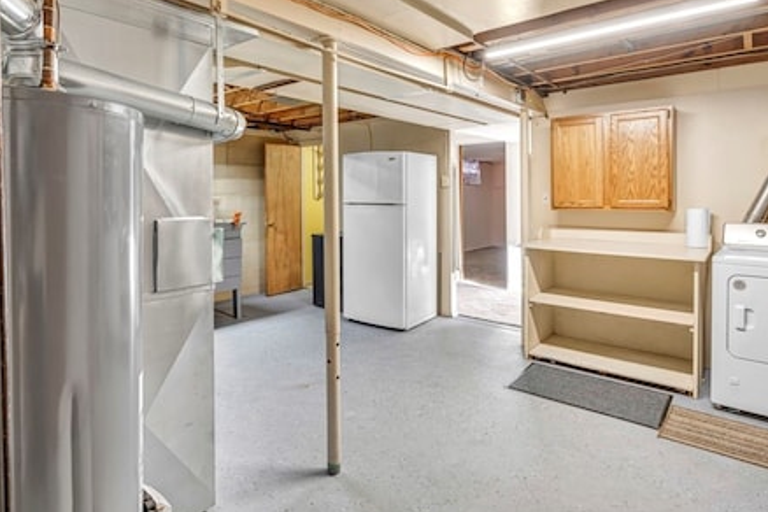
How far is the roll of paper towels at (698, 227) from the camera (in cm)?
350.4
